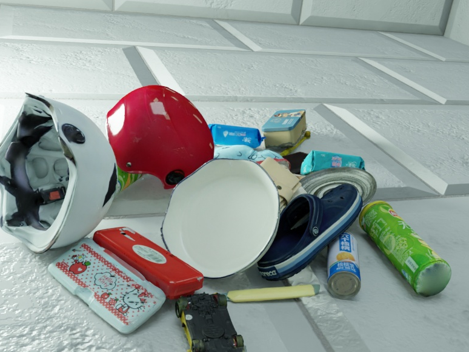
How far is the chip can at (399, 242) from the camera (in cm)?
99.0
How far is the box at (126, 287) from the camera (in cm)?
83.4
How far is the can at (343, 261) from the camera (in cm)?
93.2
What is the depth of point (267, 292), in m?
0.85
